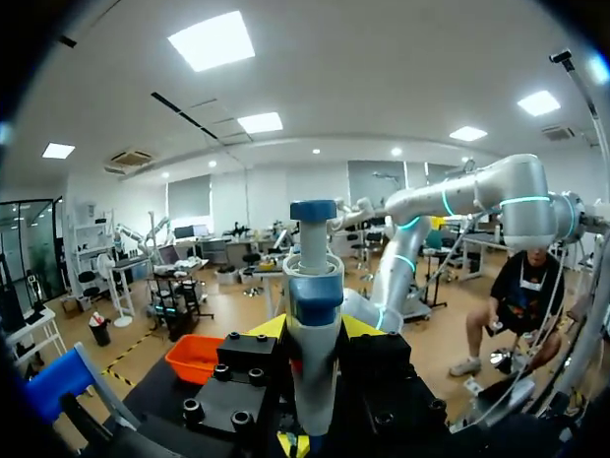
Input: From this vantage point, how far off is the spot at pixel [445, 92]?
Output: 66.2 in from the camera.
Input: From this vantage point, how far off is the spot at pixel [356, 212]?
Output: 65.7 in from the camera.
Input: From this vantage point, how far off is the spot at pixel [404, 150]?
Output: 156.7 in from the camera.
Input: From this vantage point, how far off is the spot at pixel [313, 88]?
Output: 77.7 in from the camera.
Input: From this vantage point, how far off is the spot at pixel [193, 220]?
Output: 204.8 in from the camera.
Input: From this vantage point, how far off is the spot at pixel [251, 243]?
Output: 157.1 in from the camera.
